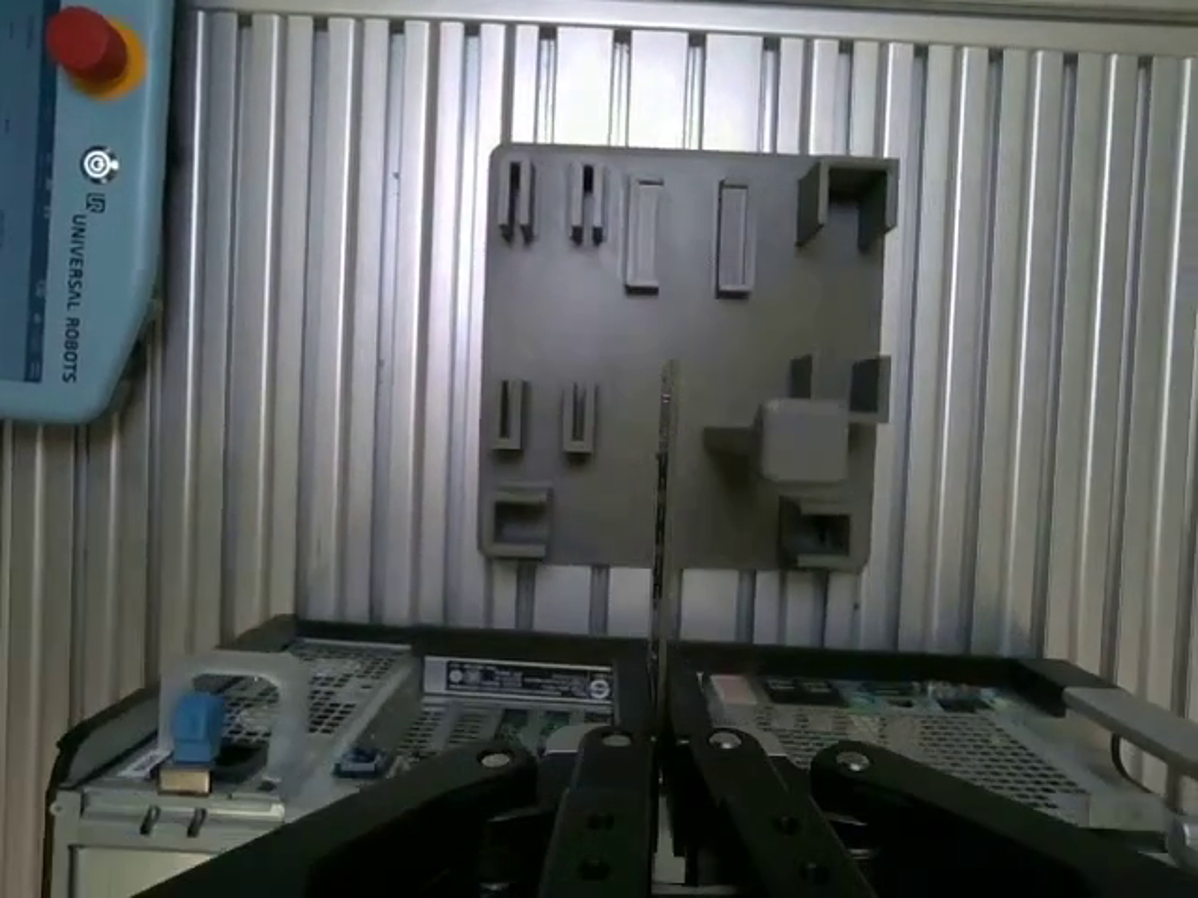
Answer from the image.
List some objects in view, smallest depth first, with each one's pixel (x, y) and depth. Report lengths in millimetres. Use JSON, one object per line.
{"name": "blue plastic clip", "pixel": [197, 717], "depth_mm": 229}
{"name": "light gray block", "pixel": [802, 442], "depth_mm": 248}
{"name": "gray plastic fixture board", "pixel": [759, 277], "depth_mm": 382}

